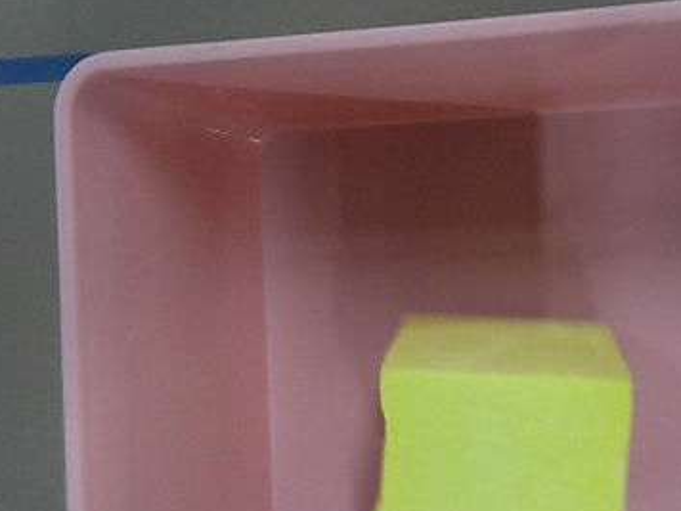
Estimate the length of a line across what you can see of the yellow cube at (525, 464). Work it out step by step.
Real span ≈ 6.1 cm
Opposite edges: (384, 457), (627, 470)
Span in the image = √((627 − 384)² + (470 − 457)²) = 243 px
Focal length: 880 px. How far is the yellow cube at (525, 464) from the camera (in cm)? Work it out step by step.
Distance from the camera = focal length × real span / span in the image = 880 × 6.1 / 243 = 22.1 cm
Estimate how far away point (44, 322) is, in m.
0.325
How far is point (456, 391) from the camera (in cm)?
22.6
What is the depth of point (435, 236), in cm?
29.2
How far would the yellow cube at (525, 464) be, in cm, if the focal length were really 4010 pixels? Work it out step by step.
Distance from the camera = focal length × real span / span in the image = 4010 × 6.1 / 243 = 100.7 cm
